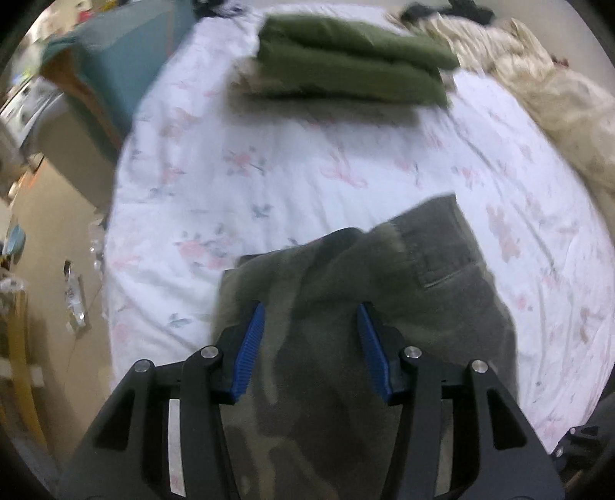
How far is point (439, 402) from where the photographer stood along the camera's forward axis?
0.156 ft

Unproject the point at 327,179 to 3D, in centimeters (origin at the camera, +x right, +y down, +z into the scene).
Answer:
(1.9, -6.7, 23.2)

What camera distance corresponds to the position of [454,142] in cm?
28.0

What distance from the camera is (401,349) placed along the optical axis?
0.244 ft

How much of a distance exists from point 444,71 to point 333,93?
0.17 metres

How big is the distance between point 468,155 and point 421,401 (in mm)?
351

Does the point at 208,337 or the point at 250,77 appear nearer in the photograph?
the point at 208,337

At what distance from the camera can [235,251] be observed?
19.3 cm

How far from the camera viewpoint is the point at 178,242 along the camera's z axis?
0.633 feet

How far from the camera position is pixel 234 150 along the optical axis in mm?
242

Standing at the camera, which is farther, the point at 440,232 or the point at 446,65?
the point at 446,65

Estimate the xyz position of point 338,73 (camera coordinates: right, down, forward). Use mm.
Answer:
(34, -192, 211)

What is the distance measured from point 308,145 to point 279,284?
0.18m

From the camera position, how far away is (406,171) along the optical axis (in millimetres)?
248

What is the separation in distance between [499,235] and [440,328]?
216 millimetres

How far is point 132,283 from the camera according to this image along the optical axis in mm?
167

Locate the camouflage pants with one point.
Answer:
(346, 308)

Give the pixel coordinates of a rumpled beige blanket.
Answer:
[546,89]

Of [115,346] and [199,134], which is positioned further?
[199,134]
